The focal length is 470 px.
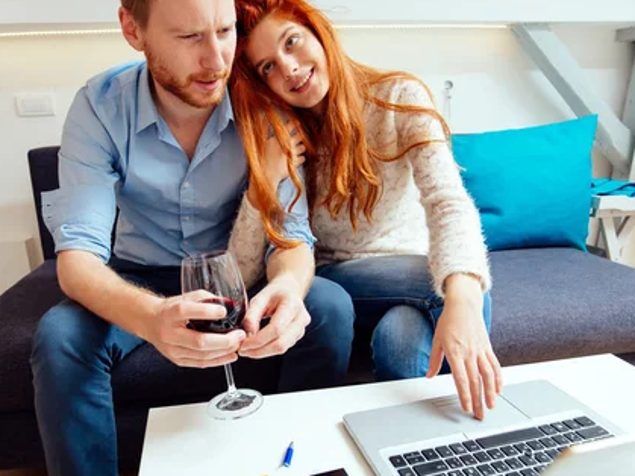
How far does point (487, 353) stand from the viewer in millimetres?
685

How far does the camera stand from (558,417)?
623 millimetres

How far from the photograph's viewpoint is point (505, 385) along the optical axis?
2.35 feet

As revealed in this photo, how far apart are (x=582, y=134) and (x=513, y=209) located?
1.18 feet

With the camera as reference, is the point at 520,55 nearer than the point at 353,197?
No

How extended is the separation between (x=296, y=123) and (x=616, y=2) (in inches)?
64.2

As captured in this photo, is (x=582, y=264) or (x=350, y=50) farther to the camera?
(x=350, y=50)

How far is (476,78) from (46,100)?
1.72 metres

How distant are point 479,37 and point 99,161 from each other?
1699mm

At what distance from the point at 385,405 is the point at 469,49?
1786mm

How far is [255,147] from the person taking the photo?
3.18 ft

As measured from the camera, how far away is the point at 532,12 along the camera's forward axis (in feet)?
6.24

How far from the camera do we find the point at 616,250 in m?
1.86

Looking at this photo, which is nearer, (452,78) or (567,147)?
(567,147)

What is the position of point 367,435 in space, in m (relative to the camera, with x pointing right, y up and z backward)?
(0.06, -0.24, -0.57)

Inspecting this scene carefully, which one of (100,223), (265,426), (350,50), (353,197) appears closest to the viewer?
(265,426)

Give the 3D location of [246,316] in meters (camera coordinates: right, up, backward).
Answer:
(-0.10, -0.11, -0.64)

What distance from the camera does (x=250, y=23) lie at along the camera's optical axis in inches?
38.1

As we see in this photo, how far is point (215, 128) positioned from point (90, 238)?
360 millimetres

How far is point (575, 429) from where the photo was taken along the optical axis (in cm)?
60

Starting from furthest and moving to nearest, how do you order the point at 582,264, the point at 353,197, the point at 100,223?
1. the point at 582,264
2. the point at 353,197
3. the point at 100,223

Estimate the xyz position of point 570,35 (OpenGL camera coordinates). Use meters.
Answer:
(1.04, 0.84, -2.15)

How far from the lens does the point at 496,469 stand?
1.72ft
